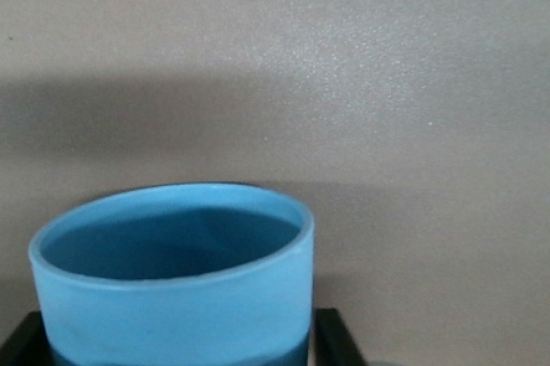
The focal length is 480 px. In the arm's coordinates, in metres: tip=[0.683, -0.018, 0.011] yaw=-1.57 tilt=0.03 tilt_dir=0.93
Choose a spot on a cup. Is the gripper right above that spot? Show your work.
Cup: at (176, 313)
Where the gripper would land: (185, 321)
Offset right in the image: about 0.003 m
Offset up in the image: about 0.027 m
Image right, in the arm's axes = (cos(yaw), sin(yaw)) = (cos(-1.57), sin(-1.57)) = (0.001, -1.000)
Image up, in the arm's axes = (-sin(yaw), cos(yaw)) = (1.000, 0.001)
Move = offset right * image right + offset up * image up = 0.003 * (0.001, -1.000) + 0.027 * (1.000, 0.001) = (0.027, -0.003) m
Target = tip + move = (0.683, -0.018) + (0.027, -0.003) = (0.710, -0.021) m
Length of the move = sqrt(0.027^2 + (-0.003)^2) = 0.027 m
Lined up (within 0.02 m)? 0.027 >= 0.02, so no
